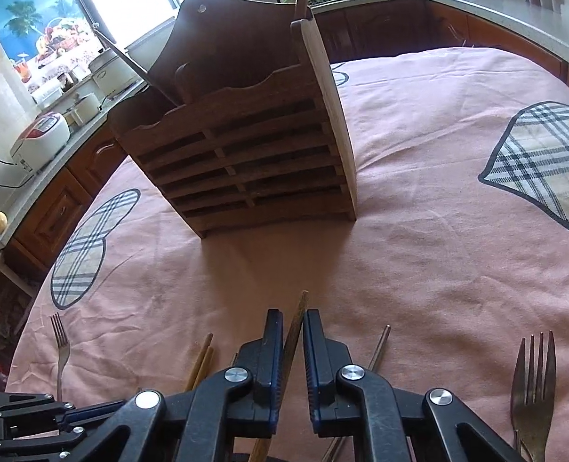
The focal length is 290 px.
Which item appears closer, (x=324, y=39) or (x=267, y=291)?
(x=267, y=291)

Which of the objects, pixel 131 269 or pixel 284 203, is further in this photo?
pixel 131 269

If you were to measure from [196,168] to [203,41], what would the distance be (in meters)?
0.099

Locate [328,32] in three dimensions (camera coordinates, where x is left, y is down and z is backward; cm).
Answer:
(-18.8, -88.0, -105.3)

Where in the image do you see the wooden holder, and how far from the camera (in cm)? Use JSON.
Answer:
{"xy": [255, 165], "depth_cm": 18.7}

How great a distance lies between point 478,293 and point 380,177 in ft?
0.407

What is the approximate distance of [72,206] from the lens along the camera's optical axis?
92.3 cm

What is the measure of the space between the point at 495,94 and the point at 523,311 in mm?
267

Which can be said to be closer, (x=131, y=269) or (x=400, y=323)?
(x=400, y=323)

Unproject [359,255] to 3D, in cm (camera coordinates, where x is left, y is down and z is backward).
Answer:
(-4.9, 1.6, -18.4)

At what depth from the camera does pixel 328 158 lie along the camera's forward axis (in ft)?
0.567

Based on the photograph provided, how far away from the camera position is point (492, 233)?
15.4 cm

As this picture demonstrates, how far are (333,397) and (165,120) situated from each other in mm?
175

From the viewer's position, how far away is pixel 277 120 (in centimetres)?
15.7

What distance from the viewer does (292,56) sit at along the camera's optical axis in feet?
0.555

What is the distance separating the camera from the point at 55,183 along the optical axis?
0.846 m

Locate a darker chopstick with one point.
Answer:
(294, 339)

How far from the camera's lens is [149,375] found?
176mm

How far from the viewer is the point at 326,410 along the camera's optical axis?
6.7 cm
